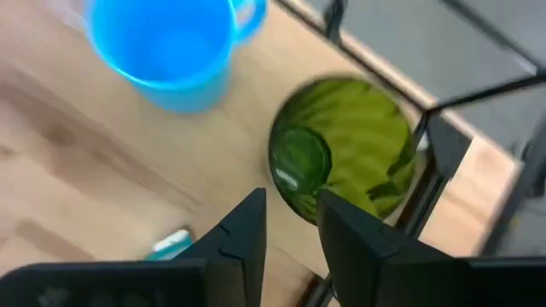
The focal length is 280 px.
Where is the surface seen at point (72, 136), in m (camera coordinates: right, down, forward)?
(-0.200, -0.017, 0.277)

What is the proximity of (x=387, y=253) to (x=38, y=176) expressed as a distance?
1.075 feet

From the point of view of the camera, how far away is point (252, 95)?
0.265 metres

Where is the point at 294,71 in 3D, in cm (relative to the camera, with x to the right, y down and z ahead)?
(2.4, -8.1, 27.2)

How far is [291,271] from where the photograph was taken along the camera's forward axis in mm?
281

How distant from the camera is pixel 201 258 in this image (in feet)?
0.185

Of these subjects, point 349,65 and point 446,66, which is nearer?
point 349,65

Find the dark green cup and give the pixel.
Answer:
(350, 146)

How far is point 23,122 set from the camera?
0.890 ft

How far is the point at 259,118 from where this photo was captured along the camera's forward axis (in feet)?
0.868

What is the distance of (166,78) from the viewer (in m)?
0.240

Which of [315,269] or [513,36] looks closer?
[315,269]

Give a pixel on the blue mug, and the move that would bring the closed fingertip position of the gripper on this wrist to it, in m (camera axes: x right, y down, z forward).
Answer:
(161, 47), offset (-0.103, -0.109, 0.126)

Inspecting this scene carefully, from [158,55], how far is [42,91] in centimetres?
14.2

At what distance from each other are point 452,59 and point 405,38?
0.238 m

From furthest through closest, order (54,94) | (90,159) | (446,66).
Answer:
(446,66), (90,159), (54,94)

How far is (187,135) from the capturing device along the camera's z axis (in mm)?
253

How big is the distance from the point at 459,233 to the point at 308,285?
0.177m

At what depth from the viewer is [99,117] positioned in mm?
241
